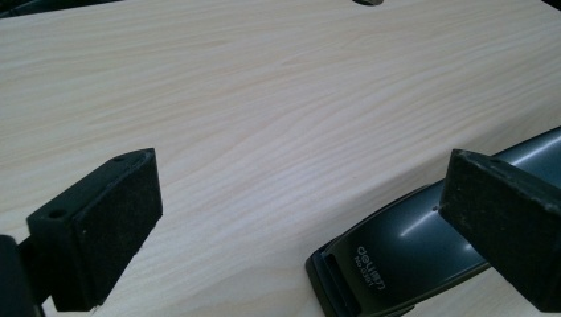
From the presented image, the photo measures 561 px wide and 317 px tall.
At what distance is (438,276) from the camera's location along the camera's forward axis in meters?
0.135

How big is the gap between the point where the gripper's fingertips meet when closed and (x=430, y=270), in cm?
8.1

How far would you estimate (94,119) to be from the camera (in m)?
0.229

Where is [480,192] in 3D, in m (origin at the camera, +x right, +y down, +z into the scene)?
(0.056, 0.010, 0.079)

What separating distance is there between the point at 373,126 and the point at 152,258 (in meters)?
0.198

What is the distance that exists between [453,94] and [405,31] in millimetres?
108

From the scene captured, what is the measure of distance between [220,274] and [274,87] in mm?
168

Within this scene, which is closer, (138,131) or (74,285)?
(74,285)

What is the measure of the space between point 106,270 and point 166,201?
0.132m

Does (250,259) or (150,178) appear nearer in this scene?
(150,178)

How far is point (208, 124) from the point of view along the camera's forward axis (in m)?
0.235

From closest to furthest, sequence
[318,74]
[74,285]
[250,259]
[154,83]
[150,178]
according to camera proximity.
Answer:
[74,285]
[150,178]
[250,259]
[154,83]
[318,74]

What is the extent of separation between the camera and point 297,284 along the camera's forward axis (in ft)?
0.566

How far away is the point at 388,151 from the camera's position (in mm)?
236

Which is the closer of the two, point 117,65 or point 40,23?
point 117,65

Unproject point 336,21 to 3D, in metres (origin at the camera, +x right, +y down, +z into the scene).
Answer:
(0.068, -0.162, 0.339)

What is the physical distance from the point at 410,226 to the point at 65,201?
0.467 feet

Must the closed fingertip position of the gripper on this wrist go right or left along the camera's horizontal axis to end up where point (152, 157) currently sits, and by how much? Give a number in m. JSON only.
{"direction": "left", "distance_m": 0.050}

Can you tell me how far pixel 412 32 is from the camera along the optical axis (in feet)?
1.117

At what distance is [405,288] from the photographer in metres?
0.137

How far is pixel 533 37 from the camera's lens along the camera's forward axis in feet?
1.171

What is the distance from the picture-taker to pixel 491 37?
1.147 feet

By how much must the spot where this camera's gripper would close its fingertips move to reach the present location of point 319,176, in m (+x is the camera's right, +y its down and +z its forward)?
(0.020, 0.007, 0.104)

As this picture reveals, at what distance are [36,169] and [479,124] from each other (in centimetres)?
36.5

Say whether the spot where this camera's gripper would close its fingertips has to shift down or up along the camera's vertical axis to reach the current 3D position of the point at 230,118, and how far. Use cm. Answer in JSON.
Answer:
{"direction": "up", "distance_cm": 4.0}

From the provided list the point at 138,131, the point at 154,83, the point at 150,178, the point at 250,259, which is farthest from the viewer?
the point at 154,83

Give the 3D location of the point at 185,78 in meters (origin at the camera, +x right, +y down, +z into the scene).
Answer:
(-0.086, -0.073, 0.263)
